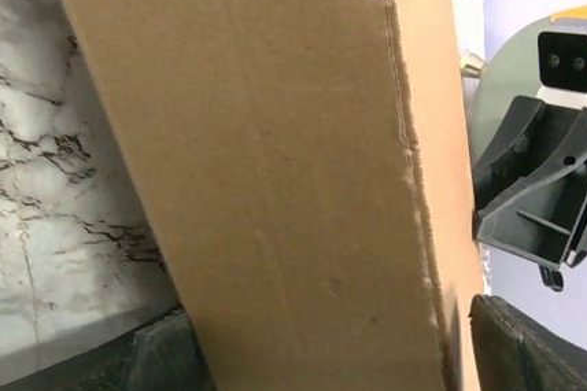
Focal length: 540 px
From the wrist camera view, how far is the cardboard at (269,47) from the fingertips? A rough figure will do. 0.08 m
